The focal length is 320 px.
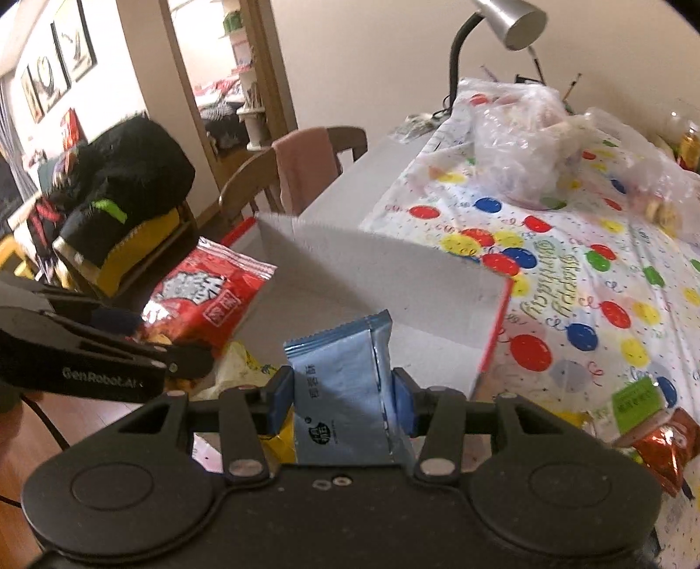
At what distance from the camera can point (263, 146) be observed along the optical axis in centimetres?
284.2

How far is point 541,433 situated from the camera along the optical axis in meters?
0.07

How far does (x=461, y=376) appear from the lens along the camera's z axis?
0.979ft

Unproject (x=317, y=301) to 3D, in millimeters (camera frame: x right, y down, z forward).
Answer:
(-30, 5, 392)

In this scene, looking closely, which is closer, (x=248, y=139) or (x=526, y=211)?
(x=526, y=211)

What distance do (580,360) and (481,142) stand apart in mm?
378

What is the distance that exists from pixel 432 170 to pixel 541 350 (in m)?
0.40

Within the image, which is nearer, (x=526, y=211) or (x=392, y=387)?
(x=392, y=387)

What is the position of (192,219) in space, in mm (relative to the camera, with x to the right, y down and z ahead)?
(-929, -479, 1824)

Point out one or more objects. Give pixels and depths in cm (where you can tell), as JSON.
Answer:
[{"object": "desk lamp", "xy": [507, 22]}, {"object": "blue snack packet", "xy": [344, 394], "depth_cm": 13.3}, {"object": "balloon-print cloth", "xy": [590, 285], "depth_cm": 34.0}, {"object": "yellow packet", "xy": [238, 367], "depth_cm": 27.5}]

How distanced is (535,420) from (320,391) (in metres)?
0.09

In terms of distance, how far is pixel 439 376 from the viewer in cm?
30.3

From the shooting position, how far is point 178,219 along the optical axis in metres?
1.73

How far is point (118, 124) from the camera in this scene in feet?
4.34

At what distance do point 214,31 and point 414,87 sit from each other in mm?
2771

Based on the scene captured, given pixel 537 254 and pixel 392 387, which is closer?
pixel 392 387

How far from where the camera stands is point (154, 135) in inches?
55.66

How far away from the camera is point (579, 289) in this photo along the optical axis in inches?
13.41
